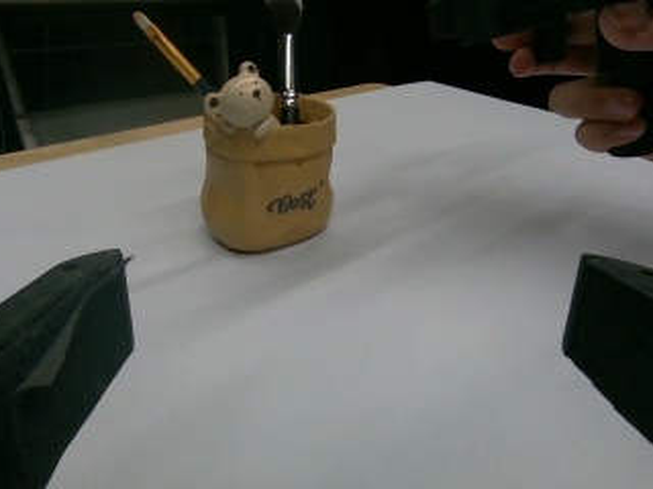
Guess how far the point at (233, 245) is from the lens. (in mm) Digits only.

261

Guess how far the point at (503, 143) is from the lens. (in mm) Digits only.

458

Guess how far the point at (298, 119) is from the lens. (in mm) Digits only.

284

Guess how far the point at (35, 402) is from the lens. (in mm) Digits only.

59

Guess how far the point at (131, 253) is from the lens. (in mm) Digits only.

260

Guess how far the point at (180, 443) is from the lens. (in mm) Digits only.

159

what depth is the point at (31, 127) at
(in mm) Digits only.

1433

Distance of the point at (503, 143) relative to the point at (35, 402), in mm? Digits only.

471

